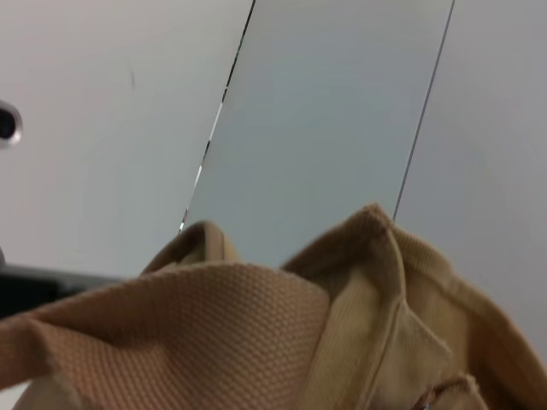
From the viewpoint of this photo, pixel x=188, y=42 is 84 centimetres away.
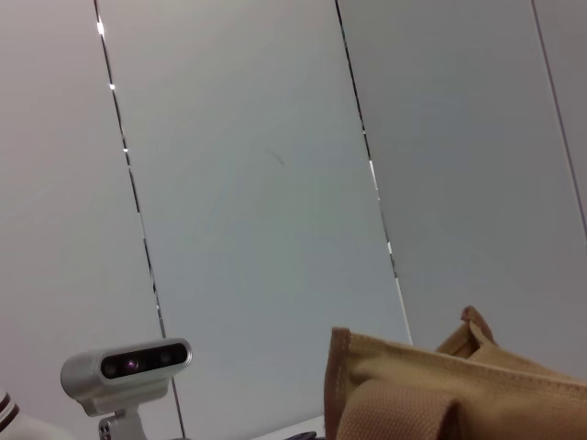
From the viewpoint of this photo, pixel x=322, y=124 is 93 centimetres away.
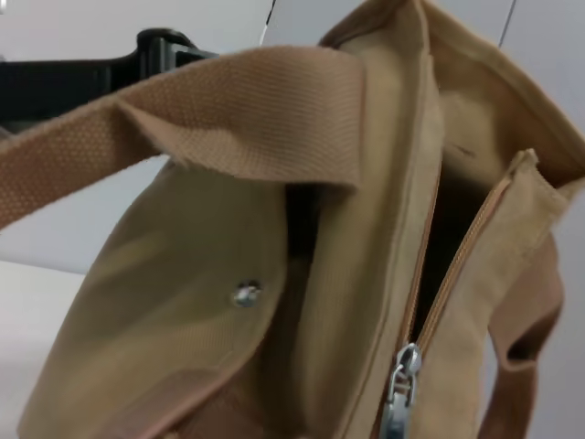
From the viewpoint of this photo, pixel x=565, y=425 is 57 centimetres away.
